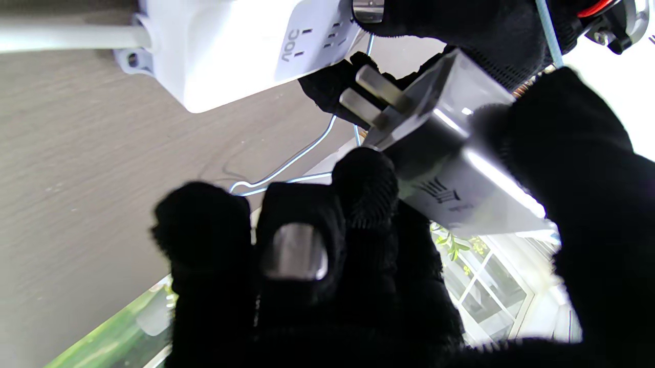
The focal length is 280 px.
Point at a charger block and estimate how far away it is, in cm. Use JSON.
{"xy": [235, 46], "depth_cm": 10.7}
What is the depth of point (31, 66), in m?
0.087
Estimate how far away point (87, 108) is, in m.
0.113
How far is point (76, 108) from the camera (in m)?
0.110
